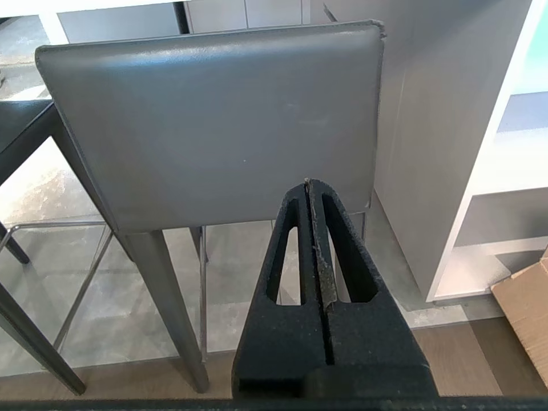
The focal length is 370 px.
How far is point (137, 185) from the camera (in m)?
0.471
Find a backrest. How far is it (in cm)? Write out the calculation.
Location: (209, 117)
Edges: (73, 140), (376, 116)
Apparent span = √((376 − 73)² + (140 − 116)²) = 304 px
Actual span ≈ 35.5 cm
Depth = focal length × actual span / apparent span = 370 × 35.5 / 304 = 43.2 cm
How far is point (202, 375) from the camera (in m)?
0.820
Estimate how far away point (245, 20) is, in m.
2.001
